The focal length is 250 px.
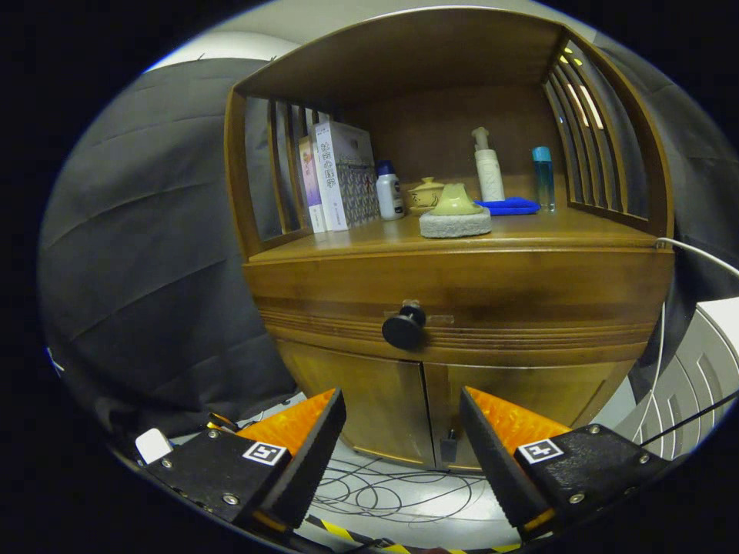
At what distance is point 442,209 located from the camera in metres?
0.239

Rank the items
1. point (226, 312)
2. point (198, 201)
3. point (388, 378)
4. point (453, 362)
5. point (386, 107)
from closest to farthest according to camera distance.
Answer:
point (453, 362) → point (388, 378) → point (386, 107) → point (198, 201) → point (226, 312)

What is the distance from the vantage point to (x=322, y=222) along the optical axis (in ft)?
1.623

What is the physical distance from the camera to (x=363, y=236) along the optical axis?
340 mm

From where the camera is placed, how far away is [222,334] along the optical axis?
86.9 centimetres

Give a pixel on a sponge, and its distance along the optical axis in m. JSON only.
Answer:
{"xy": [455, 221], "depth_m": 0.227}

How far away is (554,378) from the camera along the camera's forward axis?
0.213 m

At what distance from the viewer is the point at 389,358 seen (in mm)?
309

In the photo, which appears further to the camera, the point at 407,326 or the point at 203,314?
the point at 203,314

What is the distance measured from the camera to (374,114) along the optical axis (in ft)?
1.711

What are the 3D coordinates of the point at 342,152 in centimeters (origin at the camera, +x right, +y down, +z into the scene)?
(-5.9, -27.1, 42.6)

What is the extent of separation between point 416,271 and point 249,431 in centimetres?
20.8

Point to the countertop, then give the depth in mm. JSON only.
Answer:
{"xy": [555, 231], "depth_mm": 201}

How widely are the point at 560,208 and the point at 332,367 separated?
55.8cm

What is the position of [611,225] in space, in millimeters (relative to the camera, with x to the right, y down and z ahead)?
(294, -81, 196)

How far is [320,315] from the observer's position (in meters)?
0.330

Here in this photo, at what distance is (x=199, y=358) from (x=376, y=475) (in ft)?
2.650

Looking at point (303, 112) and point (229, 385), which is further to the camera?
point (229, 385)

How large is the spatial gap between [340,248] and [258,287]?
0.571ft
